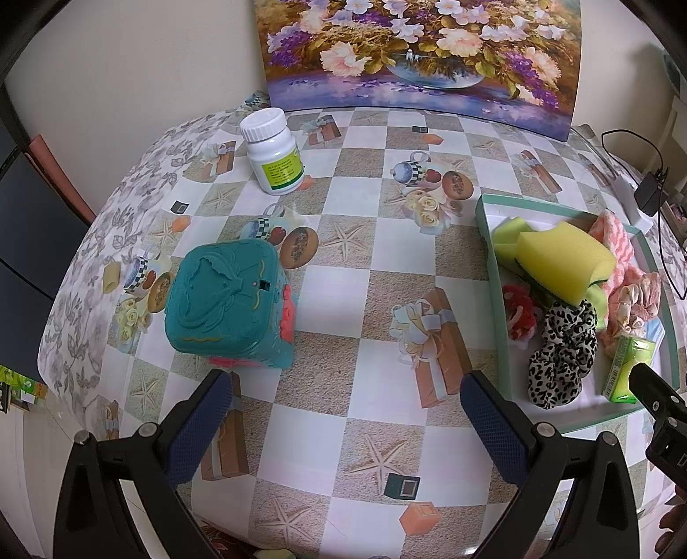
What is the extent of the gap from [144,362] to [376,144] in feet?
1.340

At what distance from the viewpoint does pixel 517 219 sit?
24.8cm

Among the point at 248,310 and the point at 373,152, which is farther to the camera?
the point at 373,152

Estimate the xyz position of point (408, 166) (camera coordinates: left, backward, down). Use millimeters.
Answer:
(-84, -321, -146)

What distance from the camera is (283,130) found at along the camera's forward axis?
0.842ft

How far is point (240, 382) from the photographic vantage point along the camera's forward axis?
0.697 feet

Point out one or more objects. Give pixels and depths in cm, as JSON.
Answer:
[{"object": "hard teal box", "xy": [231, 296], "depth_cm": 15.4}]

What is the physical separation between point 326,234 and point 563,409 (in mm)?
293

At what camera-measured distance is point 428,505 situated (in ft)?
0.466

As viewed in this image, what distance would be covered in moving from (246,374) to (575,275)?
0.935 ft

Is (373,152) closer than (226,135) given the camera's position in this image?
Yes

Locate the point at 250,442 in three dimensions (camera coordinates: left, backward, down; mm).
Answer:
(77, -183, 132)

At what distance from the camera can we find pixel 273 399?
0.663ft

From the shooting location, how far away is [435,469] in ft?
0.521

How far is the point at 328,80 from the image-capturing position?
394 millimetres

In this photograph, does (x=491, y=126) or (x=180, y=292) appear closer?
(x=180, y=292)

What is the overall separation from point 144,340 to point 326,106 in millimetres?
480

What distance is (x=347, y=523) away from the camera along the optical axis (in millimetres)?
141
